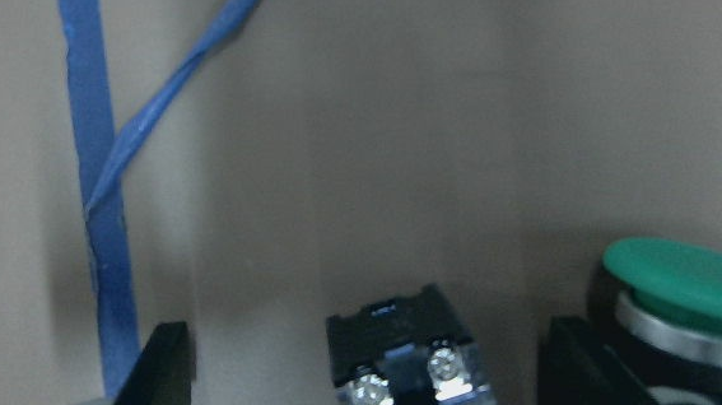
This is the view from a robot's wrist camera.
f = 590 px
Would the gripper have to move left or right to meet the green button located at (675, 278)?
A) left
B) right
Answer: B
